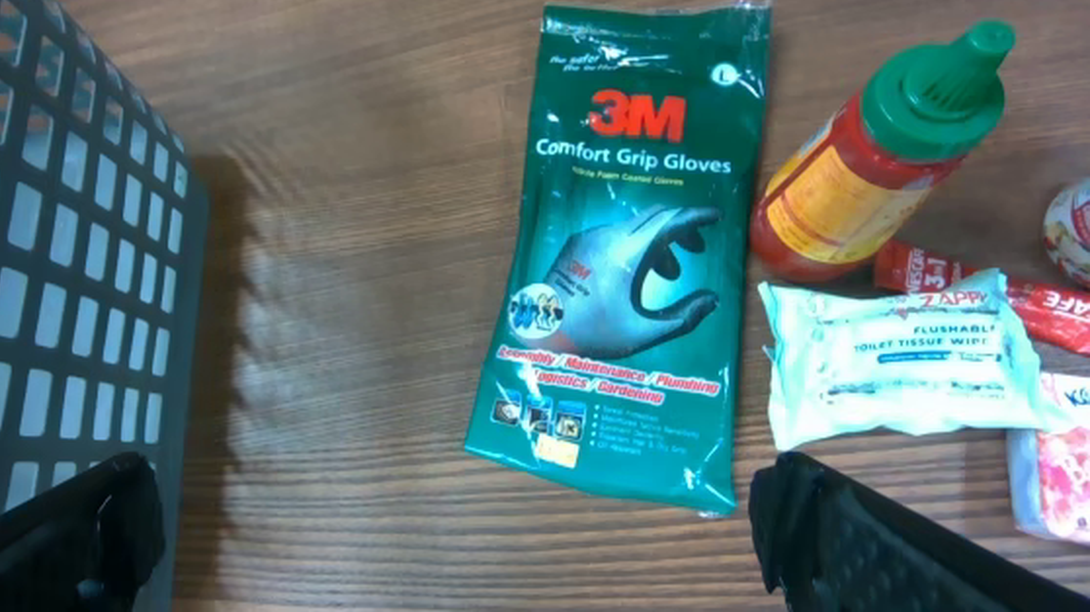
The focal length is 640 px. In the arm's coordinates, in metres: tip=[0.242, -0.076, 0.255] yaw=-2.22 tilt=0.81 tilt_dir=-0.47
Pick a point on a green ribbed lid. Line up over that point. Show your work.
Green ribbed lid: at (930, 104)
Going straight down, the gripper lands at: (551, 483)
Gap right in the picture: about 0.140 m
Gap up in the picture: about 0.121 m
Picture right, in the arm's axes = (cos(yaw), sin(yaw)) = (cos(-2.22), sin(-2.22)) = (-0.605, -0.797)
Picture up, in the arm's axes = (-sin(yaw), cos(yaw)) = (0.797, -0.605)
Move = gap right * picture right + gap up * picture up = 0.140 * (-0.605, -0.797) + 0.121 * (0.797, -0.605) = (0.012, -0.185) m
Goal = tip + move = (0.242, -0.076) + (0.012, -0.185) = (0.254, -0.261) m
Distance to move = sqrt(0.012^2 + (-0.185)^2) = 0.185 m
Already lined up (within 0.02 m)? 0.185 >= 0.02, so no
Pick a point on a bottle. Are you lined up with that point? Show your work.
Bottle: at (844, 192)
Going straight down, the gripper lands at: (551, 483)
Gap right in the picture: about 0.130 m
Gap up in the picture: about 0.114 m
Picture right, in the arm's axes = (cos(yaw), sin(yaw)) = (cos(-2.22), sin(-2.22)) = (-0.605, -0.797)
Picture up, in the arm's axes = (-sin(yaw), cos(yaw)) = (0.797, -0.605)
Move = gap right * picture right + gap up * picture up = 0.130 * (-0.605, -0.797) + 0.114 * (0.797, -0.605) = (0.012, -0.173) m
Goal = tip + move = (0.242, -0.076) + (0.012, -0.173) = (0.254, -0.249) m
Distance to move = sqrt(0.012^2 + (-0.173)^2) = 0.173 m
Lined up (within 0.02 m)? 0.173 >= 0.02, so no
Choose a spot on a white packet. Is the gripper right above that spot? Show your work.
White packet: at (915, 364)
Going straight down, the gripper lands at: (551, 483)
Gap right in the picture: about 0.174 m
Gap up in the picture: about 0.053 m
Picture right, in the arm's axes = (cos(yaw), sin(yaw)) = (cos(-2.22), sin(-2.22)) = (-0.605, -0.797)
Picture up, in the arm's axes = (-sin(yaw), cos(yaw)) = (0.797, -0.605)
Move = gap right * picture right + gap up * picture up = 0.174 * (-0.605, -0.797) + 0.053 * (0.797, -0.605) = (-0.063, -0.171) m
Goal = tip + move = (0.242, -0.076) + (-0.063, -0.171) = (0.179, -0.247) m
Distance to move = sqrt((-0.063)^2 + (-0.171)^2) = 0.182 m
Lined up (within 0.02 m)? 0.182 >= 0.02, so no
